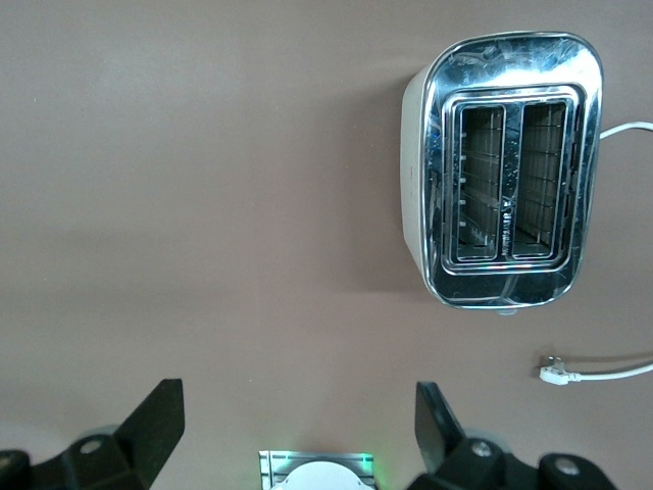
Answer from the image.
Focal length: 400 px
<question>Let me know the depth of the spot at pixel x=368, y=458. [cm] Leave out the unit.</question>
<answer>67.6</answer>
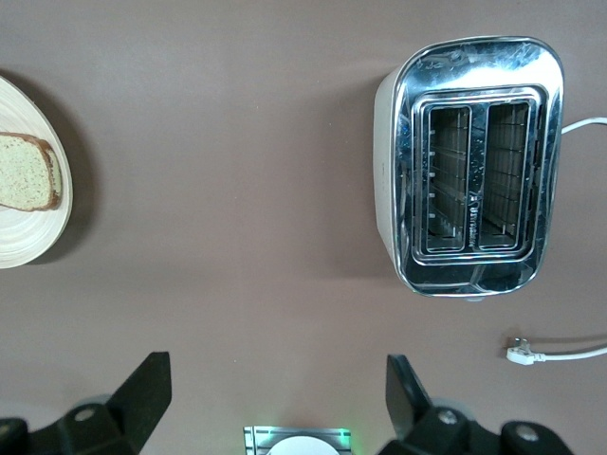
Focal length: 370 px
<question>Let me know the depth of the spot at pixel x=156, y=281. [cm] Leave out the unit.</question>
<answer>60.0</answer>
